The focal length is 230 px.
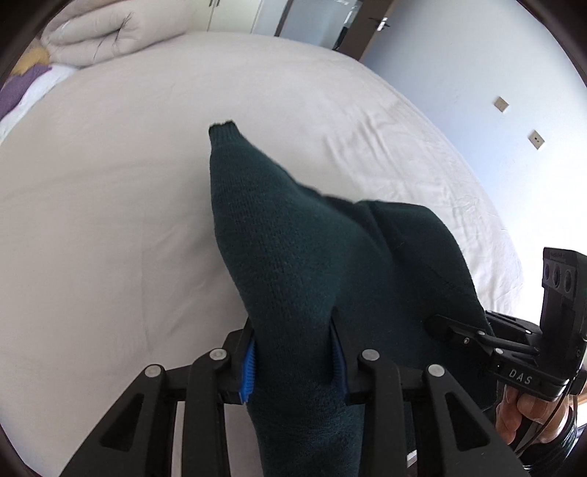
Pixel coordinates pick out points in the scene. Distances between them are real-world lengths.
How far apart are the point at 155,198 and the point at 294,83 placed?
1.469 ft

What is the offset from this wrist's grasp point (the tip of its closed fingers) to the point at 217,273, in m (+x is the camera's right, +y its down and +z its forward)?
(-0.061, -0.020, 0.045)

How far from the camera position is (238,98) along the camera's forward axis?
12.62 inches

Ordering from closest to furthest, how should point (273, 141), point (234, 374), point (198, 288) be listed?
point (234, 374), point (198, 288), point (273, 141)

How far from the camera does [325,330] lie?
10.6 centimetres

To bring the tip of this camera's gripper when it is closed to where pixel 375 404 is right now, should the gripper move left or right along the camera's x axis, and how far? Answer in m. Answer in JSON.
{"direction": "right", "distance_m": 0.024}

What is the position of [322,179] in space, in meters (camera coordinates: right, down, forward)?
(0.036, -0.094, 0.270)

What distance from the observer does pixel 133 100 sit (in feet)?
0.84

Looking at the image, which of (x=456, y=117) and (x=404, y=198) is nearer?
(x=404, y=198)

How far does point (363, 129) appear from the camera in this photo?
38.9 cm

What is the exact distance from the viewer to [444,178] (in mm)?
409

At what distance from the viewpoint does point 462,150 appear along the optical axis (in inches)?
42.96

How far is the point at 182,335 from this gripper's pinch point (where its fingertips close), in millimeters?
86

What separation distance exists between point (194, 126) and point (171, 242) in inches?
7.48

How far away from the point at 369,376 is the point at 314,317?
43 millimetres

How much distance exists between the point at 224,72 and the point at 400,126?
1.517ft

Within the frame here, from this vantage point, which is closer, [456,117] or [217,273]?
[217,273]

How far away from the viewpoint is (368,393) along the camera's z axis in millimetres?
63

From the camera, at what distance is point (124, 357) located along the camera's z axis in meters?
0.12

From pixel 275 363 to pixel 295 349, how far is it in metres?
0.01

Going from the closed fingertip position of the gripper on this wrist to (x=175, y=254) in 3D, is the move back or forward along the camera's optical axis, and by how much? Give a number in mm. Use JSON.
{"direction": "forward", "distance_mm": 41}

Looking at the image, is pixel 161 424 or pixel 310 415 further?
pixel 310 415

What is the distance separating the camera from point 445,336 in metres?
0.17

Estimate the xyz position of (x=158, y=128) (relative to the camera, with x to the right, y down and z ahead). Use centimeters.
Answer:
(-18.7, -17.5, 23.6)

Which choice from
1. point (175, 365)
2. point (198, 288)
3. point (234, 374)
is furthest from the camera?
point (198, 288)

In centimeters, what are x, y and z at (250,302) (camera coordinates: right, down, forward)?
(-2.1, 2.3, 11.0)

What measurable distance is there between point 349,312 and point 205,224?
0.474 ft
